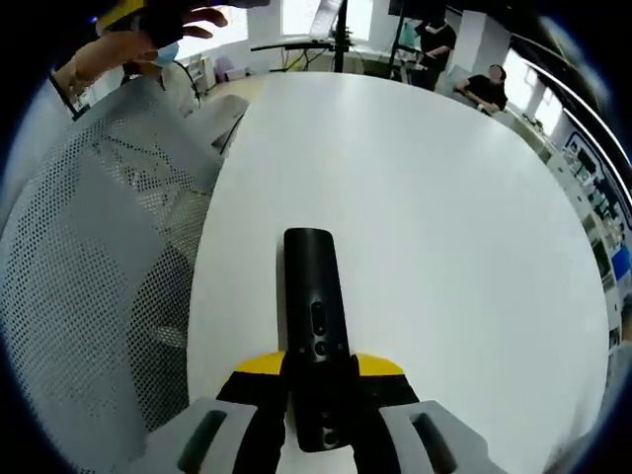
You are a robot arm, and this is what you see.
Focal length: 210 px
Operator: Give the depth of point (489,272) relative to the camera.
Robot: About 0.165 m from the camera.
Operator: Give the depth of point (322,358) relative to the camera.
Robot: About 0.100 m from the camera.
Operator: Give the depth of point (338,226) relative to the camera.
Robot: About 0.183 m from the camera.
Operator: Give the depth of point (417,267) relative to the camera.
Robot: About 0.167 m from the camera.
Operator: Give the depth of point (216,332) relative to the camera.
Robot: About 0.136 m from the camera.
